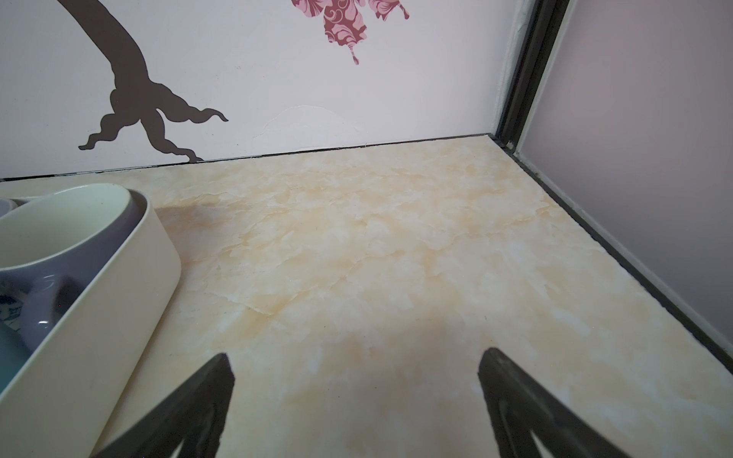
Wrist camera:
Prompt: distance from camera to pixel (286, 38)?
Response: 378 millimeters

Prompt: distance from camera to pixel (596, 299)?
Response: 212 millimeters

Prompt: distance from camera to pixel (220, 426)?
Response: 87 millimeters

